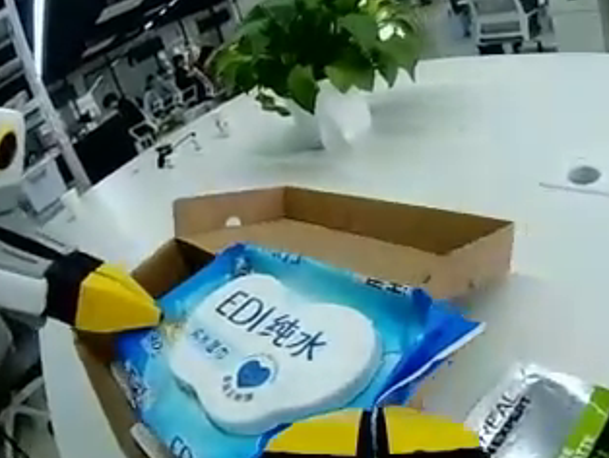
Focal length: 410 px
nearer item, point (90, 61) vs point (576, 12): Point (576, 12)
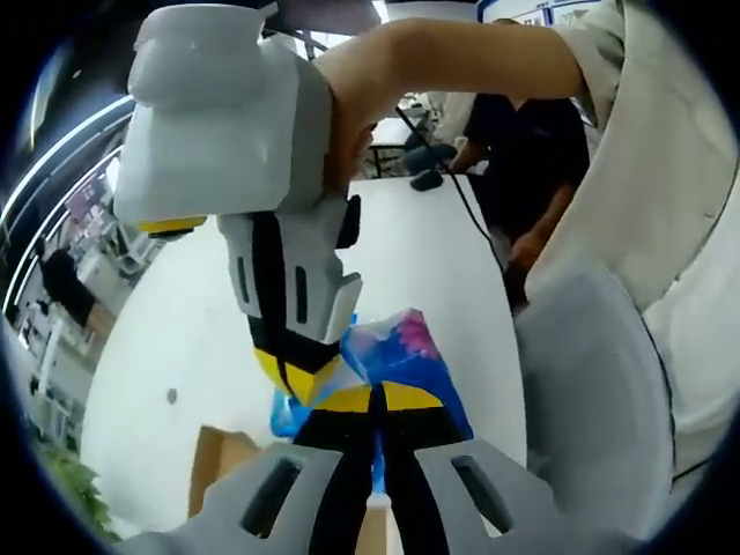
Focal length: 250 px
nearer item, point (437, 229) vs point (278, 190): Point (278, 190)
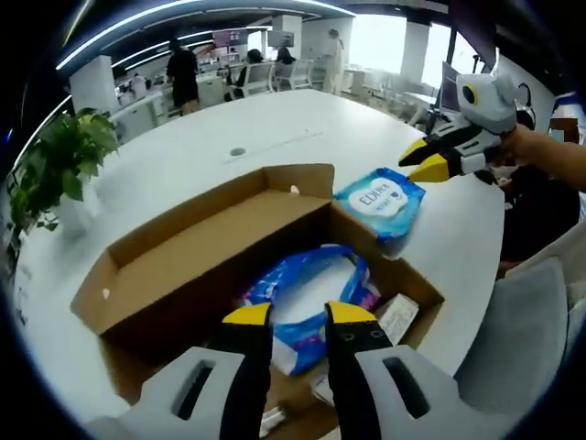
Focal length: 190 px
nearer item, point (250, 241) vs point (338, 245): Point (250, 241)
